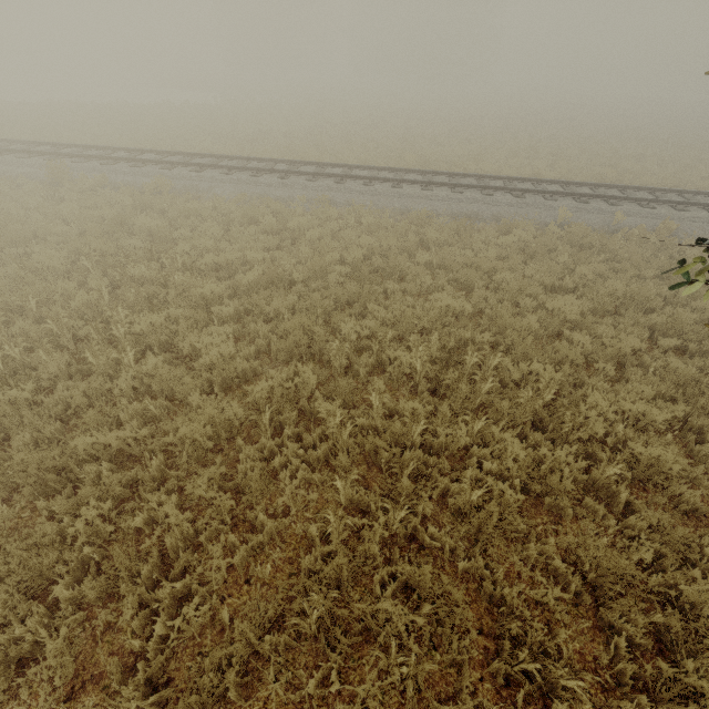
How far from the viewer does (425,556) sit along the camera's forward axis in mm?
3828

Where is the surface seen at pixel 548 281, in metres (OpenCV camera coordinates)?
(4.76, -1.78, 8.67)

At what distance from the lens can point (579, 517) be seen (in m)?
4.58

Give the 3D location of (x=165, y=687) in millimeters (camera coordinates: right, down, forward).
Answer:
(-1729, 3046, 3244)

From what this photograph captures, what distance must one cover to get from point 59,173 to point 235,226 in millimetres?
7234

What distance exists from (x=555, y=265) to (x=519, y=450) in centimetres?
651

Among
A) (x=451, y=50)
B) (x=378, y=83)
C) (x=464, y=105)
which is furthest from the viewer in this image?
(x=378, y=83)

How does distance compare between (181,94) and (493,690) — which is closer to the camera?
(493,690)

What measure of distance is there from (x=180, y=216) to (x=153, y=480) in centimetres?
921

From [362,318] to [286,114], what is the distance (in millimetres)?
27595

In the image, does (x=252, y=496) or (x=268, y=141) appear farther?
(x=268, y=141)

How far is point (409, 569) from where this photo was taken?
12.1 feet

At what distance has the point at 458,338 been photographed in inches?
272

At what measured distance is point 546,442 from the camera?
16.4 feet

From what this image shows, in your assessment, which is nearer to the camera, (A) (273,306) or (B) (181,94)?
(A) (273,306)

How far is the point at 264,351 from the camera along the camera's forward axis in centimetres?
682

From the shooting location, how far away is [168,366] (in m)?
5.96

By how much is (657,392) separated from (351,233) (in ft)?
26.2

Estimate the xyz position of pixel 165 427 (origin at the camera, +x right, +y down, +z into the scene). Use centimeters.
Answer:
(-254, 98, 477)

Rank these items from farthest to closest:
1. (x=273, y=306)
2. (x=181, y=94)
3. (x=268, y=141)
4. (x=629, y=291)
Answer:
(x=181, y=94)
(x=268, y=141)
(x=629, y=291)
(x=273, y=306)

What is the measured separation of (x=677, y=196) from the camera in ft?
43.9
